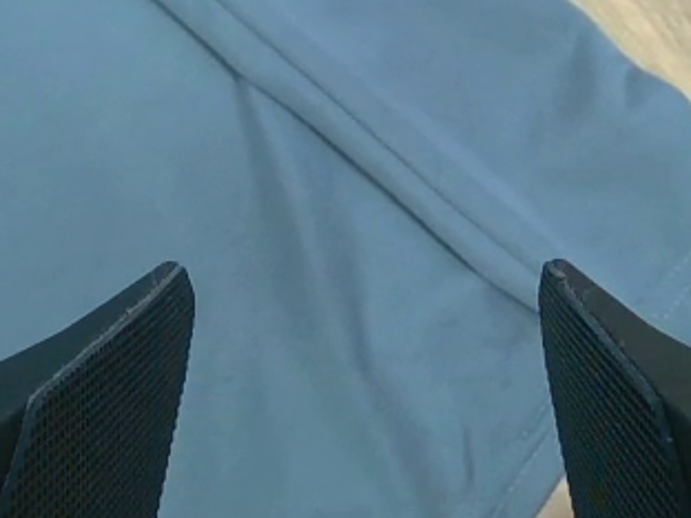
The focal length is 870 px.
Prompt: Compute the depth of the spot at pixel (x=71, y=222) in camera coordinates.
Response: 26.5 centimetres

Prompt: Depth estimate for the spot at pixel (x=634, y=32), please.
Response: 28.4 centimetres

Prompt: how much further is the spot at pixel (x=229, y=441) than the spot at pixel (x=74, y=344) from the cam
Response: 15.8 centimetres

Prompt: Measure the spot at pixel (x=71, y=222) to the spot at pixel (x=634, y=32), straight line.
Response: 19.2 centimetres

